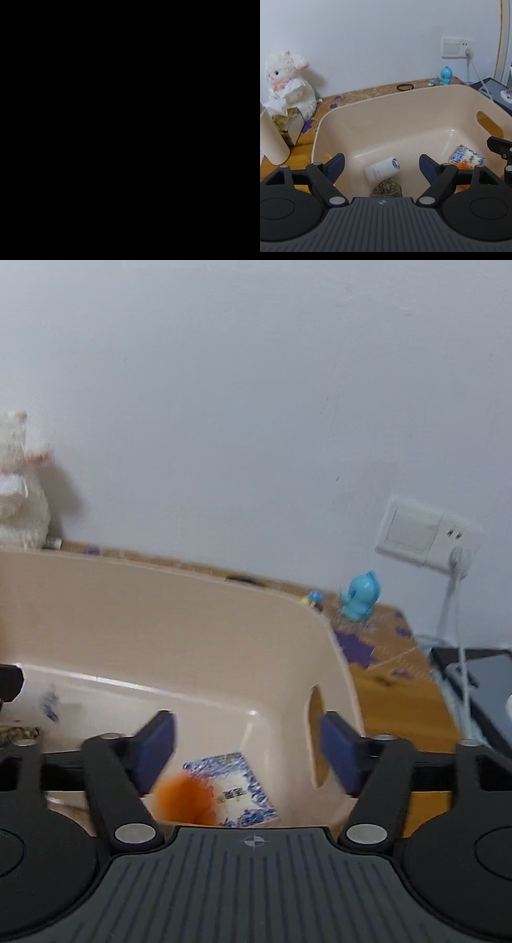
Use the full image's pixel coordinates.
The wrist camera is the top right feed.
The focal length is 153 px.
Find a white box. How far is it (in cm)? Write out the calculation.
Location: (383, 169)
Edge pixels: (366, 177), (398, 163)
Apparent size = sqrt((398 - 366)**2 + (177 - 163)**2) = 35 px
Actual size ~ 6.3 cm
Depth = focal length * actual size / apparent size = 153 * 6.3 / 35 = 27.5 cm
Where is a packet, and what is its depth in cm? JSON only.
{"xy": [467, 157], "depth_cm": 25.4}
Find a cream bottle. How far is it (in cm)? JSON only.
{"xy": [265, 135], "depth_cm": 25.3}
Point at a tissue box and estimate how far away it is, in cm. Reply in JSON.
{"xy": [290, 125], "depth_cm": 34.5}
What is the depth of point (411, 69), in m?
0.568
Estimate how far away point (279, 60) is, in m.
0.343
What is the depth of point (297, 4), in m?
0.324
